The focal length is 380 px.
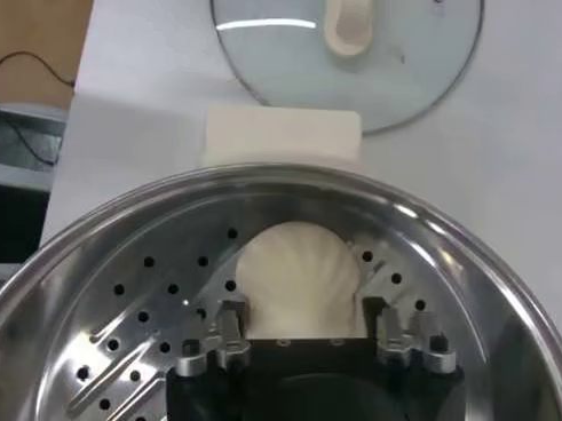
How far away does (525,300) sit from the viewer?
0.166m

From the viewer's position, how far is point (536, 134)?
1.215 ft

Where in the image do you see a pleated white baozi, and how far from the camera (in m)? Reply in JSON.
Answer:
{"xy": [297, 275], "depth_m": 0.211}

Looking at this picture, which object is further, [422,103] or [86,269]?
[422,103]

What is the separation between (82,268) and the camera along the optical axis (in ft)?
0.698

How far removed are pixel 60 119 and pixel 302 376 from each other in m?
1.000

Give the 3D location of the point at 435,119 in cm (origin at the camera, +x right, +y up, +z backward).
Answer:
(15.3, 9.0, -37.4)

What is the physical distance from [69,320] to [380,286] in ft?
0.614

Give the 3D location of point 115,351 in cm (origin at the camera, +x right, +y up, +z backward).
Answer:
(-9.9, -8.5, -22.7)

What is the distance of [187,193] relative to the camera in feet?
0.587

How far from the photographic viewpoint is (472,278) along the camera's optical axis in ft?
0.662

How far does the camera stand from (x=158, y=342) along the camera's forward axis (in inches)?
8.97

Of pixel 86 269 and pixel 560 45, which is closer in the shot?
pixel 86 269

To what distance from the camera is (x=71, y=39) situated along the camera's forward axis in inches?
46.59

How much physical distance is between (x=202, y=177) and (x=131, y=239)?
85 millimetres

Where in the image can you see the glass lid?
(349, 46)

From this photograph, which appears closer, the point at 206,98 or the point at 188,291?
the point at 188,291

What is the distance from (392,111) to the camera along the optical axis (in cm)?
37.4

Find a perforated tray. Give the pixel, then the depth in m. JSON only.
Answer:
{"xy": [145, 331], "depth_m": 0.228}

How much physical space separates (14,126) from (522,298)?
3.697 ft
